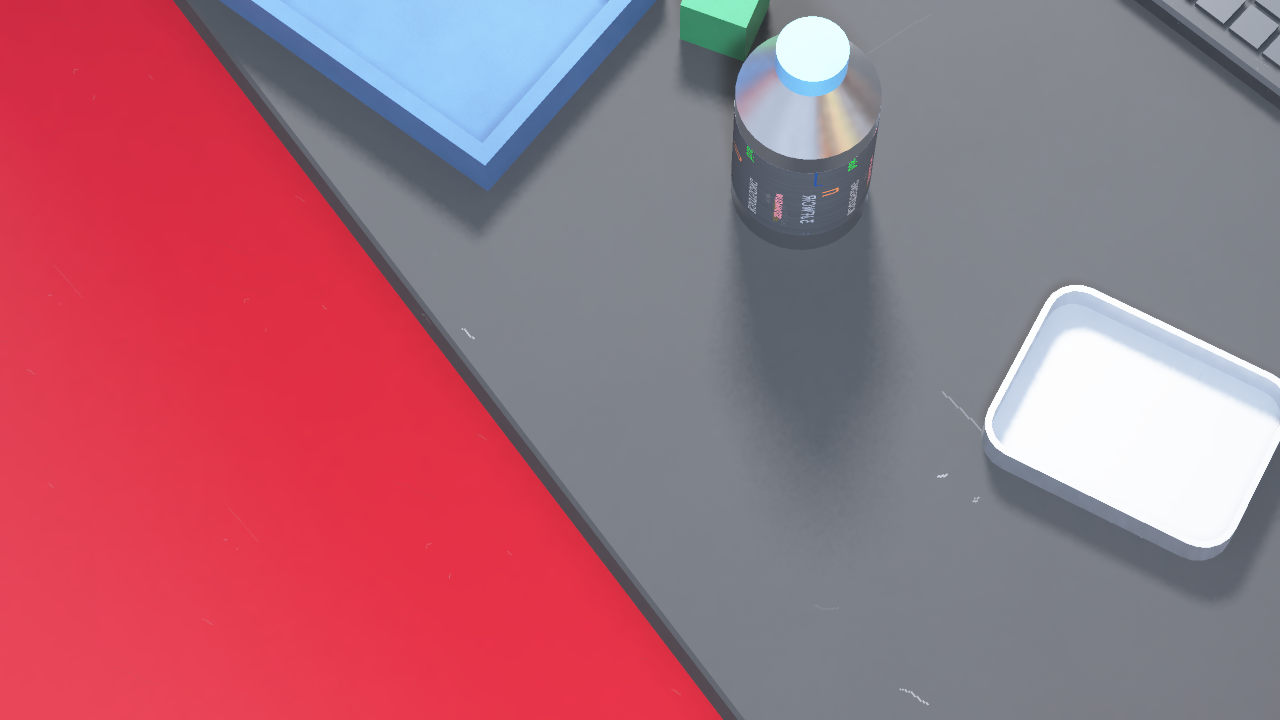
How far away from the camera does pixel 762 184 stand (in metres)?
1.33

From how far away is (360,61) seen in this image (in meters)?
1.38

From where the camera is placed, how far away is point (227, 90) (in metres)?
2.41

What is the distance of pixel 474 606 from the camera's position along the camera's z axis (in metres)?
2.25

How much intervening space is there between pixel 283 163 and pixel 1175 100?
1.11 metres

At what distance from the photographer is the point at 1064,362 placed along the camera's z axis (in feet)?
4.42

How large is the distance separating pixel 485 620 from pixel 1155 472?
0.98 m

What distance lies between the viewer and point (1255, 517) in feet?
4.34

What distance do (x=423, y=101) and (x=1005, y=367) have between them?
28.6cm

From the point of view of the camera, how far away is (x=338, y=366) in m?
2.32

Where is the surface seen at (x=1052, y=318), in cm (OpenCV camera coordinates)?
(17.9, -1.8, 135.7)

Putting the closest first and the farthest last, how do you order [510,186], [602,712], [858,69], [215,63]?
[858,69], [510,186], [602,712], [215,63]

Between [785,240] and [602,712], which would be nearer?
[785,240]

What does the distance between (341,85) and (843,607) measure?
0.33m

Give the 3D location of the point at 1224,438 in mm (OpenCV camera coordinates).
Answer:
(250, 34, 1335)

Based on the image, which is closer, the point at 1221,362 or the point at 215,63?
the point at 1221,362

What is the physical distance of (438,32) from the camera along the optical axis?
4.635 feet

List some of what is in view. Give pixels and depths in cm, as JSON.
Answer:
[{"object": "bottle", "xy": [804, 135], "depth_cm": 128.5}]
